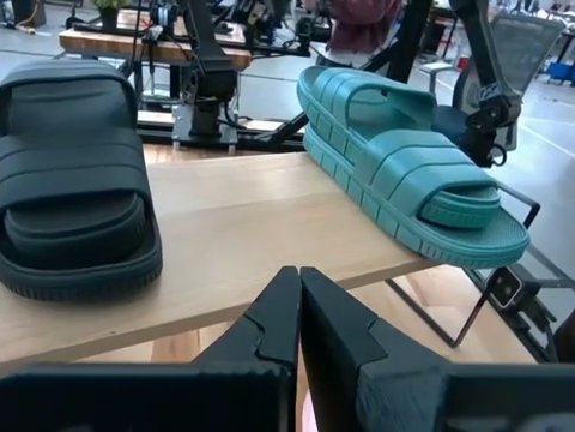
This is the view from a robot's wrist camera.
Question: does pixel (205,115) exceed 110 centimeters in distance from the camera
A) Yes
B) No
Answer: B

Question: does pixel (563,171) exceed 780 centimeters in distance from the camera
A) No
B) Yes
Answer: A

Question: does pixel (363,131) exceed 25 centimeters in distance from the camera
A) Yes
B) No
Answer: A

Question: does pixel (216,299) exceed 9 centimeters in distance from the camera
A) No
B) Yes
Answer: B

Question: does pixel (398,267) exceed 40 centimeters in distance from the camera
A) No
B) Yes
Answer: A

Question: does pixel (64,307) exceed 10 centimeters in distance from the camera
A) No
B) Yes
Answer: B

